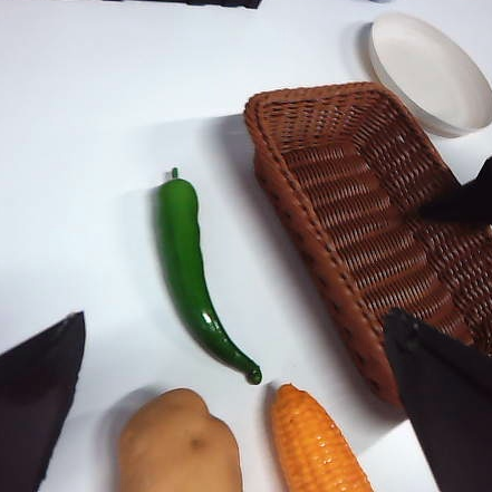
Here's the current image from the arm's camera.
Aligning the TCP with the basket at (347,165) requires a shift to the right.
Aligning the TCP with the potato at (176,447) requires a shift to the left.
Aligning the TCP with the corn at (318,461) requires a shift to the right.
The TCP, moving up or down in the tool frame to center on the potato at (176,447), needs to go 12.6 cm down.
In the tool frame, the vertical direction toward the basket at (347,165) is down.
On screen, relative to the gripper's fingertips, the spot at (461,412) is lower.
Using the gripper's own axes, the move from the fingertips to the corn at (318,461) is 4.9 cm right, 16.7 cm down and 12.1 cm forward.
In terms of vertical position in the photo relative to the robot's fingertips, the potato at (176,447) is further down.
